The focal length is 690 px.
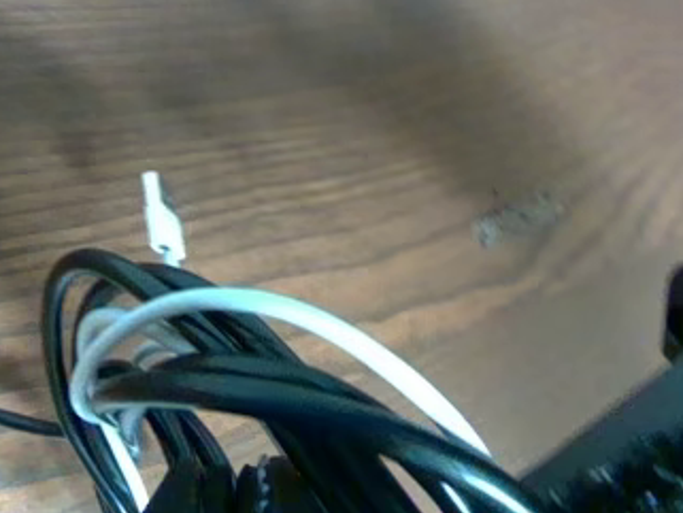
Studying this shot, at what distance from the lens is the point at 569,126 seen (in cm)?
44.8

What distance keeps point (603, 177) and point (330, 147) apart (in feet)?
0.729

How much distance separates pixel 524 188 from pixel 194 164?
0.689ft

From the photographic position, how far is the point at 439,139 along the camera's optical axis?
36.7cm

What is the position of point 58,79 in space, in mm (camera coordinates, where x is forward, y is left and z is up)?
(237, 102, 64)

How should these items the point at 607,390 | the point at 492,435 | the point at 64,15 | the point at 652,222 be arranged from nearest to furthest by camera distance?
the point at 64,15 → the point at 492,435 → the point at 607,390 → the point at 652,222

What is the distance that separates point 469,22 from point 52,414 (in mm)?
308

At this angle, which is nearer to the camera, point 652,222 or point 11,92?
point 11,92

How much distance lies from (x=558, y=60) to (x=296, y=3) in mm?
204

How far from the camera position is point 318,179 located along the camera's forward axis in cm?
30.9

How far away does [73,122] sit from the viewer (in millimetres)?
238

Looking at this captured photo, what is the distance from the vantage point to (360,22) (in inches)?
13.55

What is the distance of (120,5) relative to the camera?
0.258 metres

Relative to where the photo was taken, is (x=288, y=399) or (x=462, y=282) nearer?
(x=288, y=399)

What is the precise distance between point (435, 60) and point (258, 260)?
0.537 feet

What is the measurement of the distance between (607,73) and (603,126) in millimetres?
42

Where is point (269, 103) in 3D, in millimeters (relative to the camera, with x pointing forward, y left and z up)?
(298, 32, 66)

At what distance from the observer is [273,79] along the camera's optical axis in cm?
30.2

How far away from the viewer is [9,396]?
209 mm

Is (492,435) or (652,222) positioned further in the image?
(652,222)

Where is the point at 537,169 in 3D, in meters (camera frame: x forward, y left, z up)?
(0.418, -0.110, 0.050)

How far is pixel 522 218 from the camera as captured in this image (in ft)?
1.311

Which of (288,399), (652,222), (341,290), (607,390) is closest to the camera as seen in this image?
(288,399)
